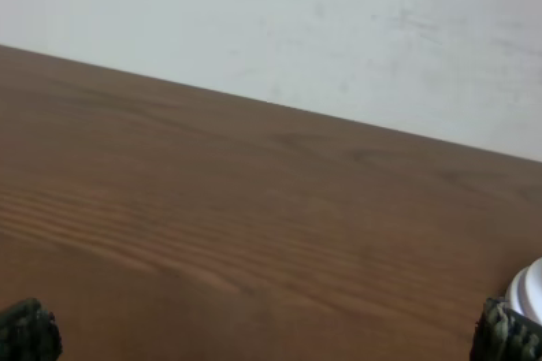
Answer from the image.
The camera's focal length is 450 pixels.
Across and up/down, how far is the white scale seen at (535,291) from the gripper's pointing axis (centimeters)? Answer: right by 19 cm; down by 14 cm
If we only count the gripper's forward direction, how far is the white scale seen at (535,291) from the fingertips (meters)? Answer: 0.17 m
